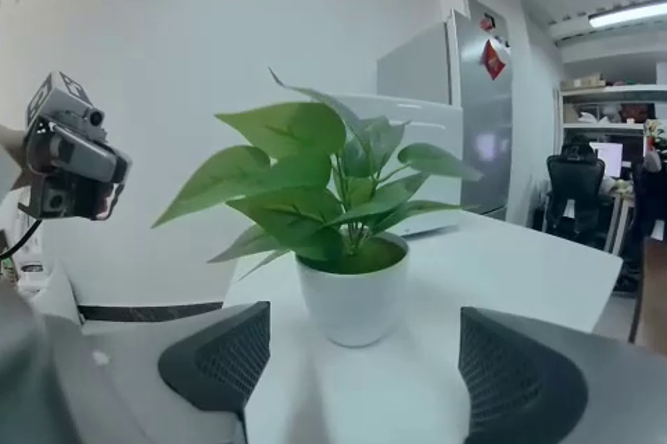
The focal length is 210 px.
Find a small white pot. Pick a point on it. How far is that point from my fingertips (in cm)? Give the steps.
Where the fingertips would meet: pixel (352, 306), depth ≈ 10.7 cm
Small white pot: pixel (354, 311), depth ≈ 14.3 cm
Ahead = object depth − fingertip depth = 14.3 − 10.7 = 3.6 cm
Right of the fingertips ≈ -0.1 cm
Down from the fingertips ≈ 2.2 cm
Straight-line distance = √(ahead² + right² + down²) = √(3.6² + (-0.1)² + 2.2²) = 4.2 cm
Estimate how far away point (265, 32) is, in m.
0.865
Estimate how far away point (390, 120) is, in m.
0.323
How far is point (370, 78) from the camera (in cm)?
113.0
